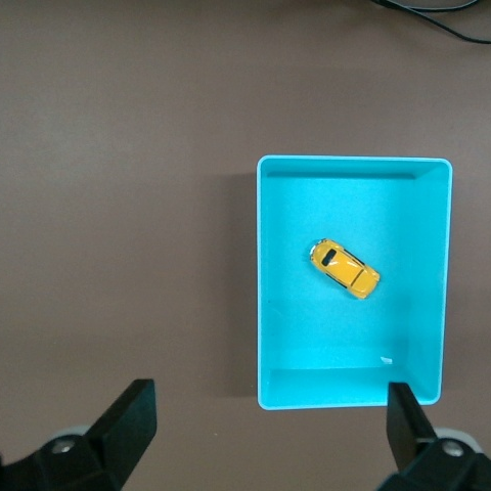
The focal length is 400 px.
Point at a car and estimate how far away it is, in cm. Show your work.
Position in the image: (344, 270)
Edge pixels: (314, 246), (373, 289)
Size in pixels = √((373 - 314)² + (289 - 246)²) = 73 px
Actual size ≈ 10.4 cm
Distance from the camera = focal length · actual size / size in pixels = 400 · 10.4 / 73 = 57.0 cm
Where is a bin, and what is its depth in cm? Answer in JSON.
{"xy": [353, 161], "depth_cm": 48.9}
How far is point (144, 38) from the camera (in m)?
0.54
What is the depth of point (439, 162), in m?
0.48
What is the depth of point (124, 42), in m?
0.54
